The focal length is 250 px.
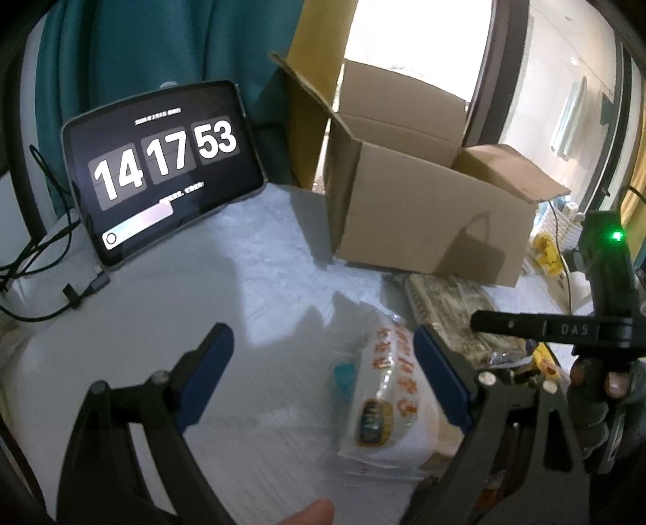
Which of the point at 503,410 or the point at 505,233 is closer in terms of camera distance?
the point at 503,410

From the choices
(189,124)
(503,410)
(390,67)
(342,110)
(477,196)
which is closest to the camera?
(503,410)

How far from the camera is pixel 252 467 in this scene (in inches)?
4.42

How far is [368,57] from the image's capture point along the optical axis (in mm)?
1325

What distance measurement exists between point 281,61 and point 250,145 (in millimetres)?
166

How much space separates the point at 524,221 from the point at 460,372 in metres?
0.279

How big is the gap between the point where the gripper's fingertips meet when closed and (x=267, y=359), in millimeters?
72

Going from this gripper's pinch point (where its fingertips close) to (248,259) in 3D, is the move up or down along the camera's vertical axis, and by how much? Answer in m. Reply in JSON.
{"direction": "up", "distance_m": 0.037}

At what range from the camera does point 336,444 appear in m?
0.135

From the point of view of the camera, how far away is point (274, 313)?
0.207 metres

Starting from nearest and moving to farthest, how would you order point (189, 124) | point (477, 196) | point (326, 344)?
point (326, 344) < point (477, 196) < point (189, 124)

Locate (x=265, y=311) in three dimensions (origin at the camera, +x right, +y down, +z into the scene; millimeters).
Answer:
(-48, 44, 207)

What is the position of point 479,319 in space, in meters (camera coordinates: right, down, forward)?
(0.131, 0.048, 0.171)

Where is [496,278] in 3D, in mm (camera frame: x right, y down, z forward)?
(224, 22, 259)

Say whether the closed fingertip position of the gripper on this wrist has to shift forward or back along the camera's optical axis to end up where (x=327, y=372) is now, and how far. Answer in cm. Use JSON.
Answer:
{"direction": "forward", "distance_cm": 4.6}

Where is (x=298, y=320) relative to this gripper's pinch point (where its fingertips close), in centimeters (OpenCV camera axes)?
(-1.9, 1.6, 7.7)

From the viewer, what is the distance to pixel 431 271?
0.245 meters

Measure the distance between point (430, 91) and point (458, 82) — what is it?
1.805 m

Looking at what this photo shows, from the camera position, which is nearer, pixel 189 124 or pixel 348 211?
pixel 348 211

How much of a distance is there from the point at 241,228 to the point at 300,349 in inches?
6.51

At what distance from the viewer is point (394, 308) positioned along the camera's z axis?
239mm

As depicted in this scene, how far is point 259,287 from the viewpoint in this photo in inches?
8.87

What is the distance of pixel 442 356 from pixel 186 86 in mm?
365

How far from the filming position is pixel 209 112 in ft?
0.835

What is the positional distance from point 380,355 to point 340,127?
18.8 centimetres

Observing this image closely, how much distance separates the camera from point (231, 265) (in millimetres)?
238

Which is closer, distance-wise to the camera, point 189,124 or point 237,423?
point 237,423
